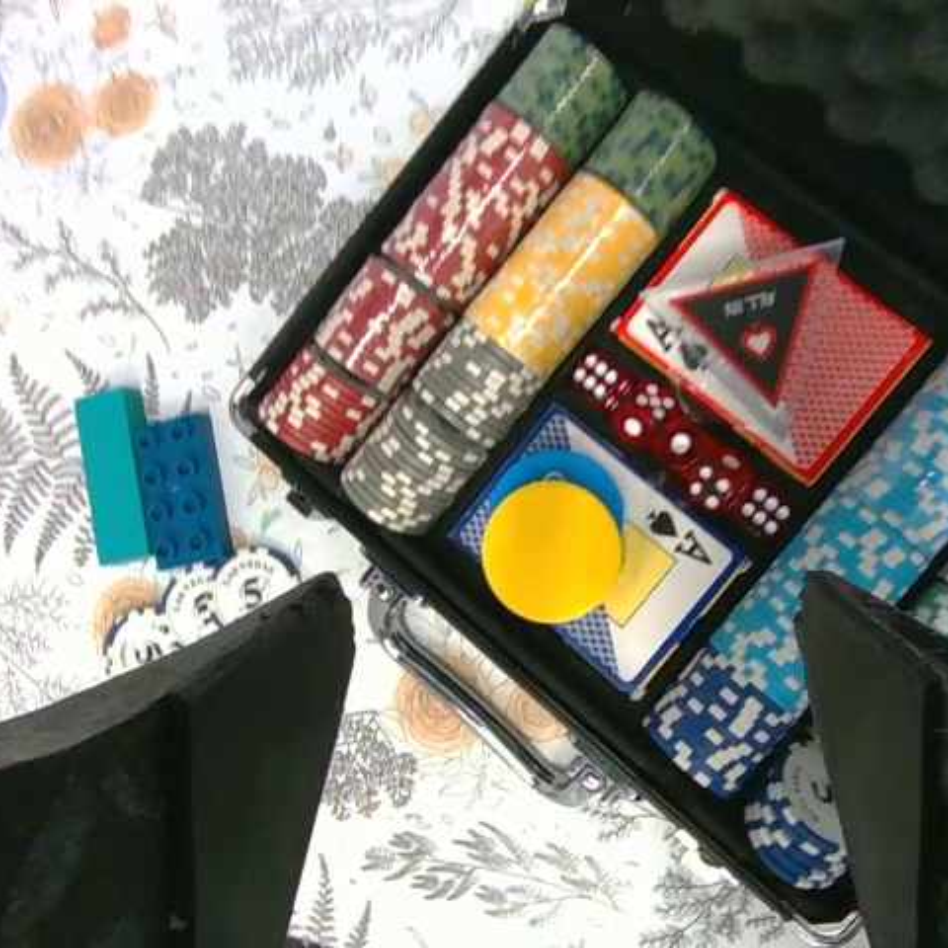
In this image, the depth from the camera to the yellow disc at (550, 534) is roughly 30.1 centimetres.
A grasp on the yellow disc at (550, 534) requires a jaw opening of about 4.9 centimetres.
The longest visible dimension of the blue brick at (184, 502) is 6.2 centimetres.
